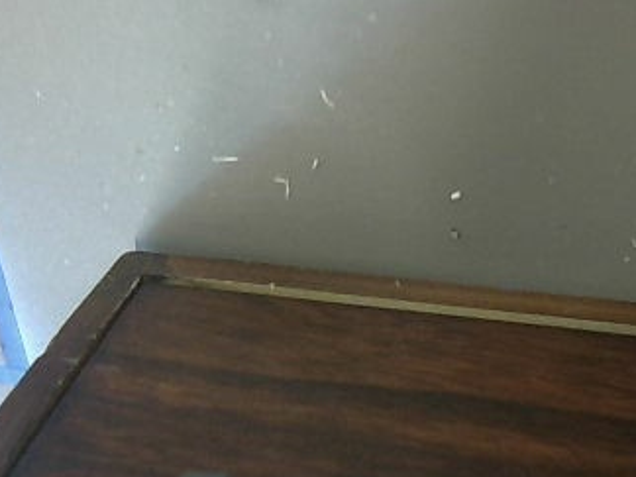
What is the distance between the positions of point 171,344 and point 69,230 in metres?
0.073

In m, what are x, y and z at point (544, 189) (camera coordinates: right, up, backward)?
(0.067, 0.015, -0.268)

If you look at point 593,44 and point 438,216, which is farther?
point 438,216

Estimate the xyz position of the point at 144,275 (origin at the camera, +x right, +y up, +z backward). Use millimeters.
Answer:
(-56, -12, -308)

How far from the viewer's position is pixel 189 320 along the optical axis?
0.288m

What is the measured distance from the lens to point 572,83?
9.73 inches

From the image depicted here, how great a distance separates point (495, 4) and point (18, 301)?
0.211 meters

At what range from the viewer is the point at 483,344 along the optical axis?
0.269 metres

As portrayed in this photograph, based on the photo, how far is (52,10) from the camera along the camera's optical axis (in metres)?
0.281

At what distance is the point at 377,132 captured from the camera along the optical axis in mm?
273

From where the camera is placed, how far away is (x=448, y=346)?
270 mm

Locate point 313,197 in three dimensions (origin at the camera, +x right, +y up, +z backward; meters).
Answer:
(-0.001, 0.013, -0.292)

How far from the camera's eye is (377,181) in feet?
0.926

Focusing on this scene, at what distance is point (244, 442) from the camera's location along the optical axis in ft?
0.800

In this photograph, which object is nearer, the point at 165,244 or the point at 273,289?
the point at 273,289

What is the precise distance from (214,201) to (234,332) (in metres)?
0.047

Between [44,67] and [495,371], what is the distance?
0.164 m

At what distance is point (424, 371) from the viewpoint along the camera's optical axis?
261 millimetres

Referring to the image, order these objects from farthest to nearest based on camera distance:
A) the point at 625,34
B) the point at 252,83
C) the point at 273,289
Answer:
the point at 273,289, the point at 252,83, the point at 625,34

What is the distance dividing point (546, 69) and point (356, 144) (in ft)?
0.203

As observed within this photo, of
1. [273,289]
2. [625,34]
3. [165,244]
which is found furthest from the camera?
[165,244]

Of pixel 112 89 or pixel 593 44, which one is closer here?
pixel 593 44

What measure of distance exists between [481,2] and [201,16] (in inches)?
3.17
